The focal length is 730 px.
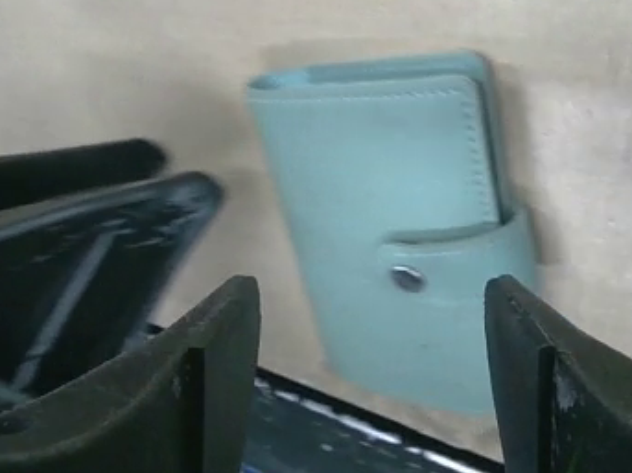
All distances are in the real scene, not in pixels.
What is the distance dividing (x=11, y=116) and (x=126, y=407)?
284mm

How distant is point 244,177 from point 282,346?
7.4cm

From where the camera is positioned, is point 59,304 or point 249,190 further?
point 249,190

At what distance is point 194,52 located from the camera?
241 mm

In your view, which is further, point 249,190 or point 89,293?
point 249,190

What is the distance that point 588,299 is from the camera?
7.57 inches

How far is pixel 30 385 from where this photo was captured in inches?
7.96

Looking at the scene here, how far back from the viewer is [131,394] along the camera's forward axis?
0.088m

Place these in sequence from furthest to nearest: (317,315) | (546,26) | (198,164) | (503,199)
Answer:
(198,164)
(317,315)
(503,199)
(546,26)

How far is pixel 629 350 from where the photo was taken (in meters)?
0.192

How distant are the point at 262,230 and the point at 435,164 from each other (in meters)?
0.096

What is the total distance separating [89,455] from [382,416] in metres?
0.220

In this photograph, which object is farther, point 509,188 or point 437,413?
point 437,413

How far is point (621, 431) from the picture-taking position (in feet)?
0.227

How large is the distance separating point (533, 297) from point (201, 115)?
15.9 cm

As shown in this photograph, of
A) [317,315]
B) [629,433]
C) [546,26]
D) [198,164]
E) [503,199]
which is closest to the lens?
[629,433]

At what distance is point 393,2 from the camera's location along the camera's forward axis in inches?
7.31

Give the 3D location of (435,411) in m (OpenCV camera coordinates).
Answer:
(0.042, 0.061, 0.253)

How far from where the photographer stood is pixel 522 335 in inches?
4.30

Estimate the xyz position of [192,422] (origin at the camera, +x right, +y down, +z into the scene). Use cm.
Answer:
(-1.6, 2.4, 9.6)

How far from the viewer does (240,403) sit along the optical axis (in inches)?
5.09

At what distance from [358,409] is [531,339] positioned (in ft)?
0.602

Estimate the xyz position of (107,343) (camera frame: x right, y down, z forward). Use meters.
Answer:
(-0.059, 0.030, 0.213)
